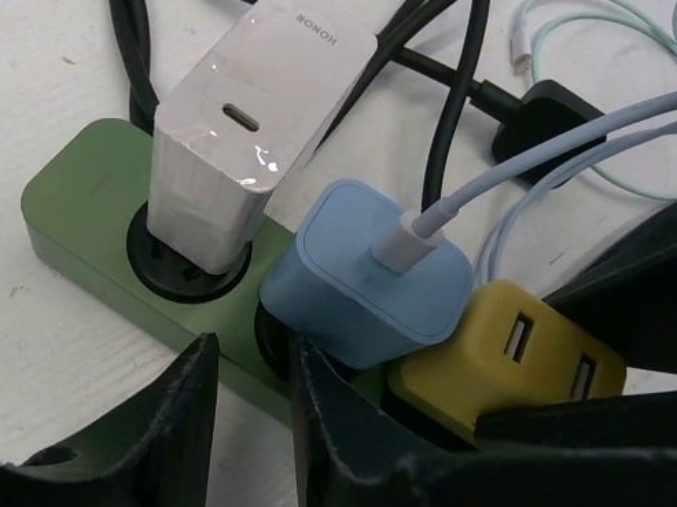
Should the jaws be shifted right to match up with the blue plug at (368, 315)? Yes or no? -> Yes.
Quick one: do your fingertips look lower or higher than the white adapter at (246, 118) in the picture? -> Lower.
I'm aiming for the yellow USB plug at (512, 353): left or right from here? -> right
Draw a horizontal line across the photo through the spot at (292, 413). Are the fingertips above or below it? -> Above.
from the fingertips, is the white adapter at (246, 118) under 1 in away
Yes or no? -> No.
